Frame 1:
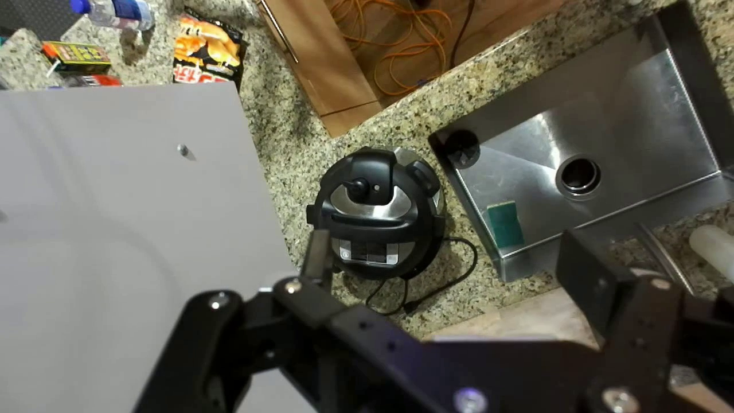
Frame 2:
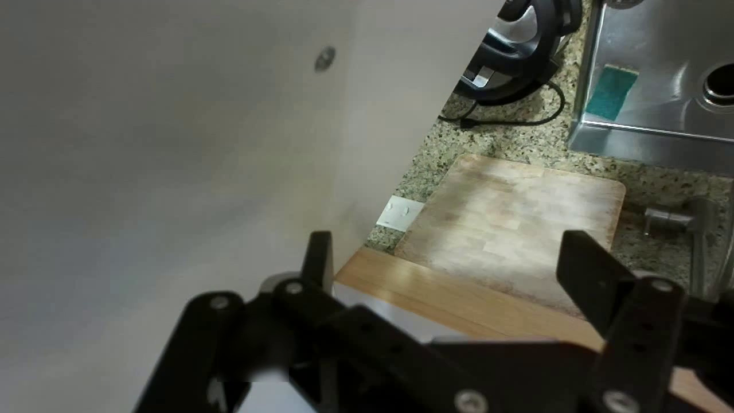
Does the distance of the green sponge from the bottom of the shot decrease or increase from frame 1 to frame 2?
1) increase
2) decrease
1
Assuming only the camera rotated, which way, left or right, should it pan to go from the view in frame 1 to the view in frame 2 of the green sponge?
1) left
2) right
1
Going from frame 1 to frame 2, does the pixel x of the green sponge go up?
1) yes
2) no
1
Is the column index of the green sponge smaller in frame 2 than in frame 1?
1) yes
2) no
2
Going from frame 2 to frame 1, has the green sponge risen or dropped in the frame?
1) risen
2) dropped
2
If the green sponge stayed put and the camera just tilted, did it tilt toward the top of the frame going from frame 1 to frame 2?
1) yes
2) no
2
